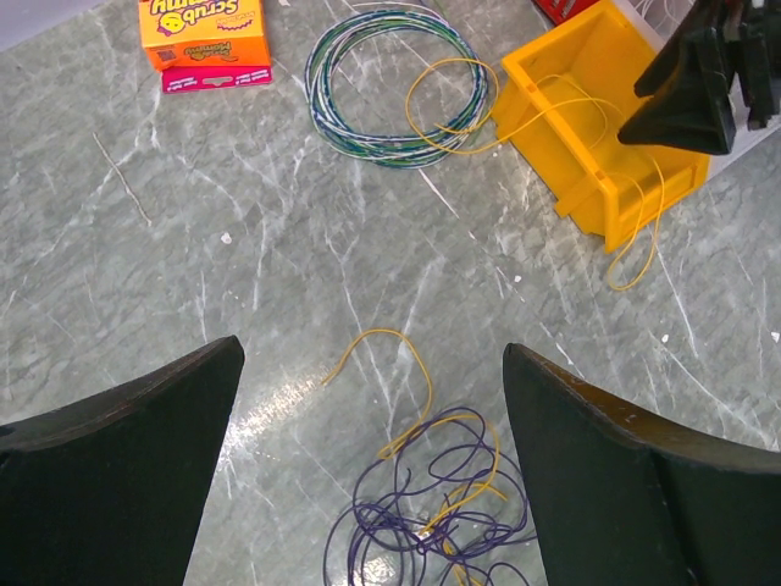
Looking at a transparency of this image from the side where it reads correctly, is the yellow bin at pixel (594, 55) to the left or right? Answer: right
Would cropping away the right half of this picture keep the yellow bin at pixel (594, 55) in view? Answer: no
